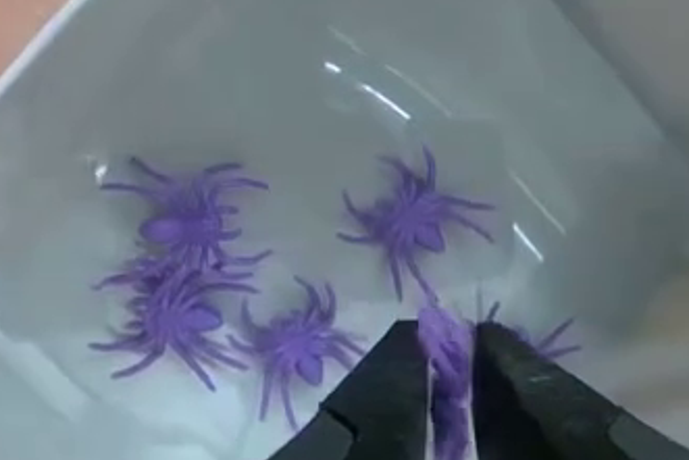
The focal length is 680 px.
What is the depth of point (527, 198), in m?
0.155
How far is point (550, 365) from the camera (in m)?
0.088
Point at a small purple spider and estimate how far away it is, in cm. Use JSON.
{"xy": [186, 227], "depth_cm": 13.9}
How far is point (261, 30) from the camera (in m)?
0.134
